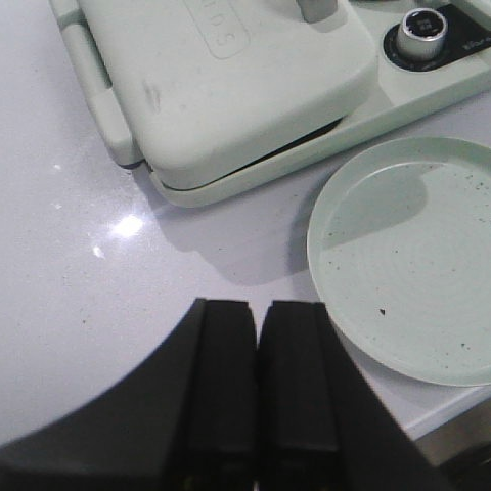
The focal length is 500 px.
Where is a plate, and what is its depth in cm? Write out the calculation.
Position in the image: (445, 255)
Edges: (445, 138), (445, 384)
Size in pixels = 384 − 138 = 246 px
True size ≈ 18.1 cm
Depth = focal length × true size / size in pixels = 500 × 18.1 / 246 = 36.8 cm
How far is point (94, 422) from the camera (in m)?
0.067
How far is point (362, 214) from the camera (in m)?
0.380
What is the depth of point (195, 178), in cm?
31.9
